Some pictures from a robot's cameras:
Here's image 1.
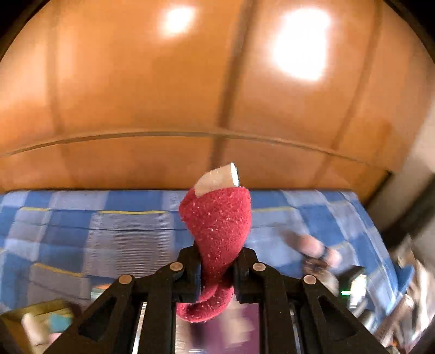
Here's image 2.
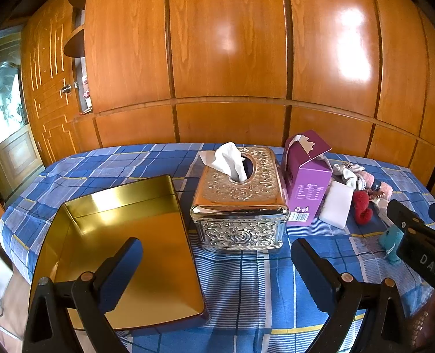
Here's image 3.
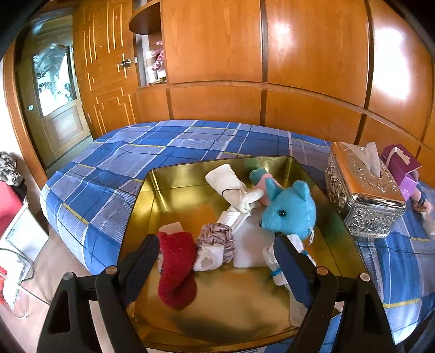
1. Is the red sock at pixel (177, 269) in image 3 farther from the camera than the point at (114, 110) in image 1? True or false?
False
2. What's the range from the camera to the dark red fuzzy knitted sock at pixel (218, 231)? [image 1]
8.6cm
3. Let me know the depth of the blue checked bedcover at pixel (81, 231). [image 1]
27.9cm
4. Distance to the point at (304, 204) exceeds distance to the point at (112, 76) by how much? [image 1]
27.6cm
